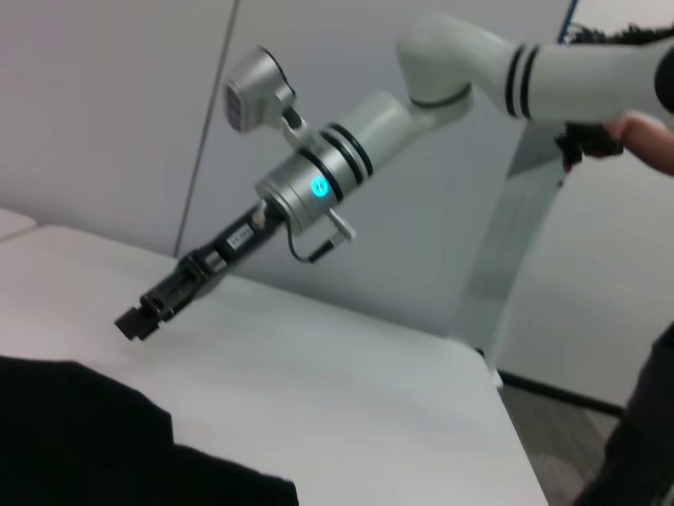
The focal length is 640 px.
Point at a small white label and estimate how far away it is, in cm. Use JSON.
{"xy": [244, 232], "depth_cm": 52.3}
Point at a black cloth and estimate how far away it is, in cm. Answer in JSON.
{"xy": [85, 440], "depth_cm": 39.9}
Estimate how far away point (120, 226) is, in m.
0.843
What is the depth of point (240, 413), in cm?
50.5
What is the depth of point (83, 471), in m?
0.368
